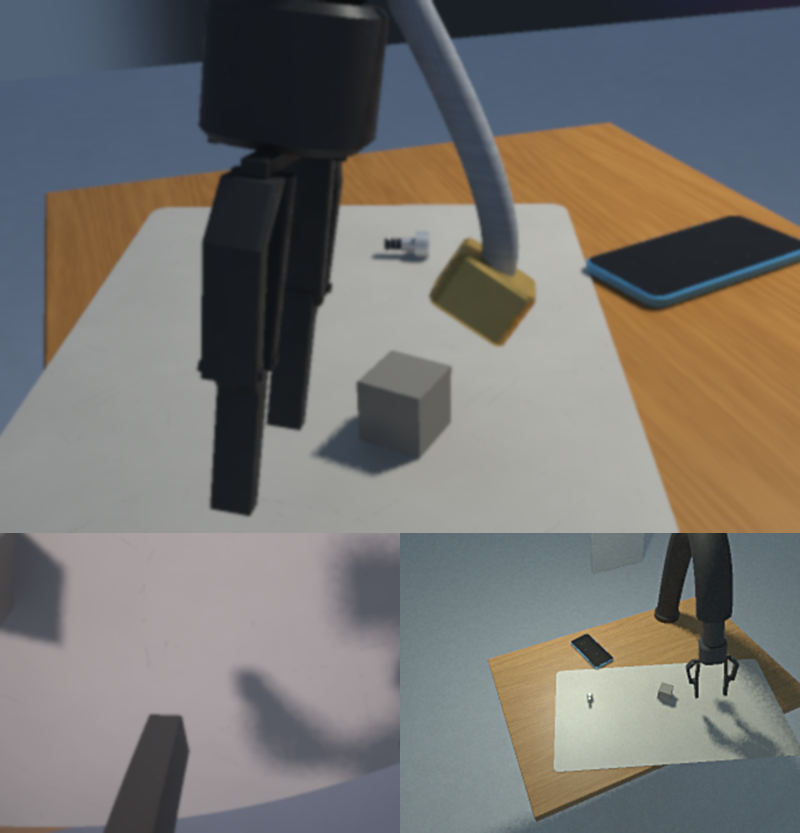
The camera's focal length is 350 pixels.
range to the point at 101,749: 7.6 in
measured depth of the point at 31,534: 4.3 in
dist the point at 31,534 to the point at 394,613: 6.2 in
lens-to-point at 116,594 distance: 5.1 in
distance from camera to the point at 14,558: 4.6 in
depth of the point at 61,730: 7.1 in
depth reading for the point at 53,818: 10.1 in
